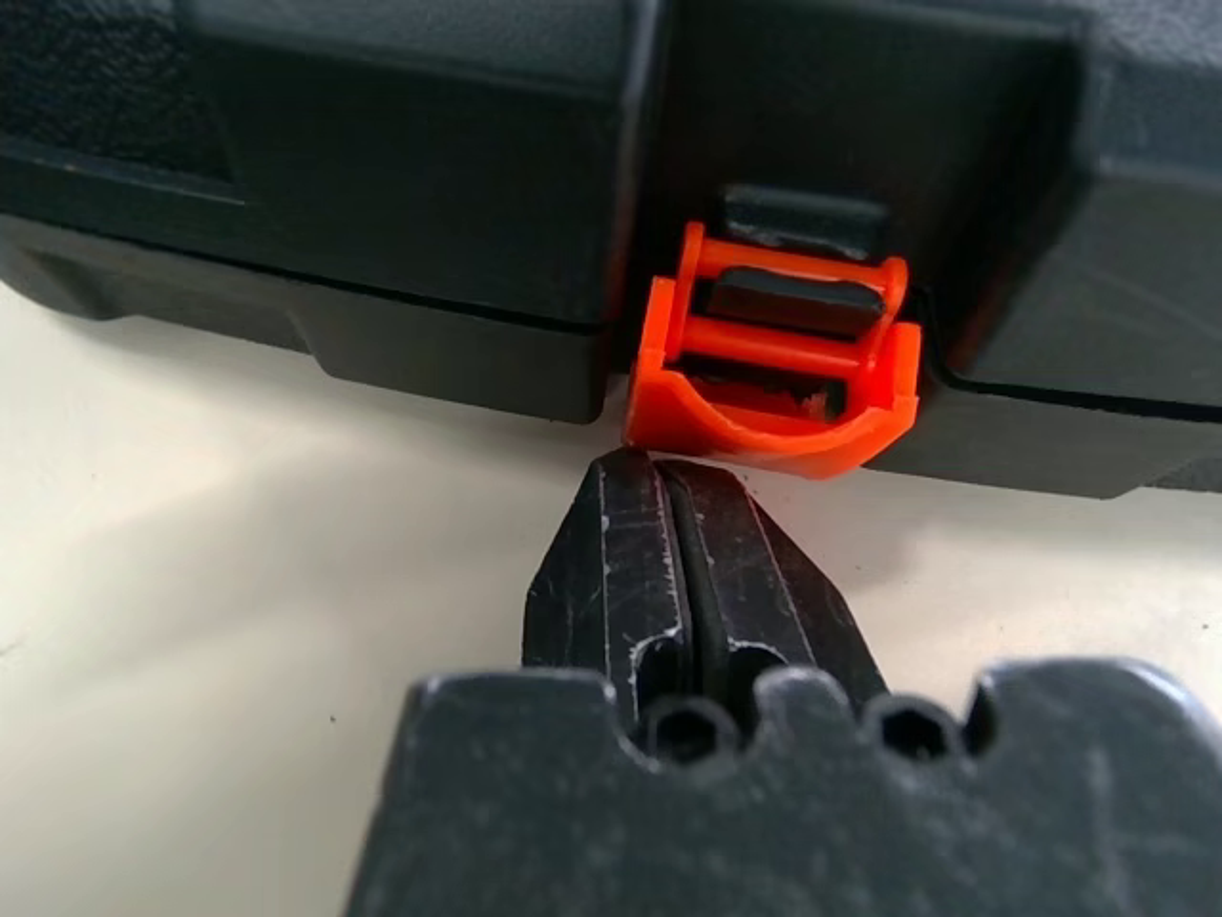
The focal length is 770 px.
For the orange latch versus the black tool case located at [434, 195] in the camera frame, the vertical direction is down.
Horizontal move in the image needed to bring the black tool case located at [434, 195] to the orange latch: right.
